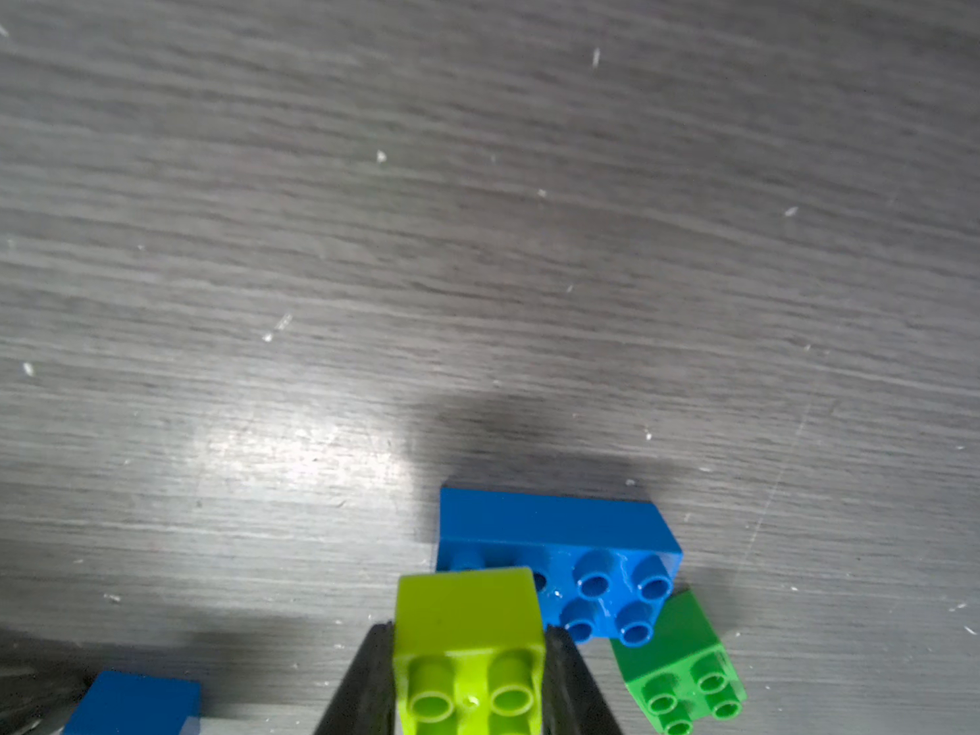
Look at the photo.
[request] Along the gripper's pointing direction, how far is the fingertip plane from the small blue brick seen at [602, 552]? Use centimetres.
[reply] 2.1 cm
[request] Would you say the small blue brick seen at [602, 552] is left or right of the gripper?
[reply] right
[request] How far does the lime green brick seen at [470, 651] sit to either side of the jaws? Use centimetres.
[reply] left 0.3 cm
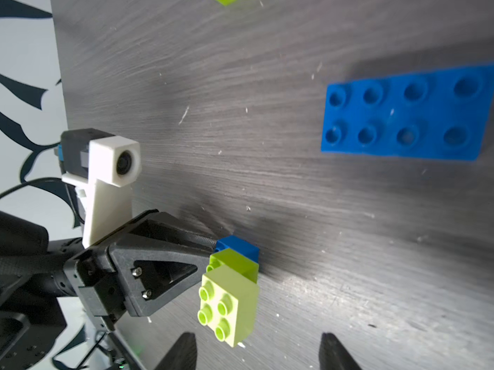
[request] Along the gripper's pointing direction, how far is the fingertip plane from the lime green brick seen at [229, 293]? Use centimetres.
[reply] 4.0 cm
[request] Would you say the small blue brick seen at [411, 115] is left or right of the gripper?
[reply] right
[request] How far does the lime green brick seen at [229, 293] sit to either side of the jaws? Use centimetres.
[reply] left 2.1 cm
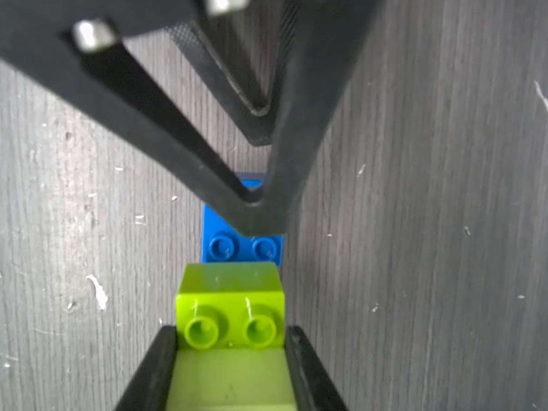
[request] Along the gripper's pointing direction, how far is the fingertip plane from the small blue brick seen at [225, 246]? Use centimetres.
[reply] 2.9 cm
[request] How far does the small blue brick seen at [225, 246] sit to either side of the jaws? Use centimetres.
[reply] left 0.7 cm
